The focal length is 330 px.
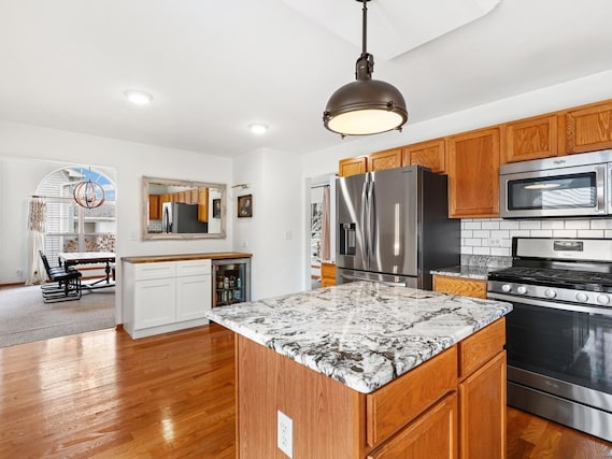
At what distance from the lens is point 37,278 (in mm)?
7050

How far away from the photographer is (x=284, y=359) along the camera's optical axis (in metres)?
1.09

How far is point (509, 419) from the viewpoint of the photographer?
2.17 m

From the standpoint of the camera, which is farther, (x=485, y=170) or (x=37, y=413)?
(x=485, y=170)

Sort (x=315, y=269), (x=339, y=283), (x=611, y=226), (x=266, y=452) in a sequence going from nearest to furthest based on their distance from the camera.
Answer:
(x=266, y=452) < (x=611, y=226) < (x=339, y=283) < (x=315, y=269)

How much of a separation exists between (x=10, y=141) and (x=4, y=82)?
123 cm

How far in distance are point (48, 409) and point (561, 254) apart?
12.8 feet

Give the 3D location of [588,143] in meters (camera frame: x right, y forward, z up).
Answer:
(1.95, 2.24, 0.59)

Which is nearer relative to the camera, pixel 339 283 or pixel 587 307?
pixel 587 307

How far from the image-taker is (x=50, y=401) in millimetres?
2387

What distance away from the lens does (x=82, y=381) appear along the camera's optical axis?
2.71m

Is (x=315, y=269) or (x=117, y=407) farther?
(x=315, y=269)

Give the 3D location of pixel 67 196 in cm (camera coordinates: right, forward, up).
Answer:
(-563, 777, 79)

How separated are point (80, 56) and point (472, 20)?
2.40 m

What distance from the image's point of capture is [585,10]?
5.58ft

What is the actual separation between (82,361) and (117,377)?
1.97 feet

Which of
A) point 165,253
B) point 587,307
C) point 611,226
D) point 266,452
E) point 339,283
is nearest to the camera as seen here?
point 266,452

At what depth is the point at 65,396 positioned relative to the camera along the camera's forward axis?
246 cm

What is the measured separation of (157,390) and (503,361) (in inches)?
94.6

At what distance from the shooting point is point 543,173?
7.83 feet

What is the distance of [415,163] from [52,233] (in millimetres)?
8197

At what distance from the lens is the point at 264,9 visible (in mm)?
1708

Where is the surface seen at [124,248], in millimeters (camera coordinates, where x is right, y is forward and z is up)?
(-2301, 4168, -245)
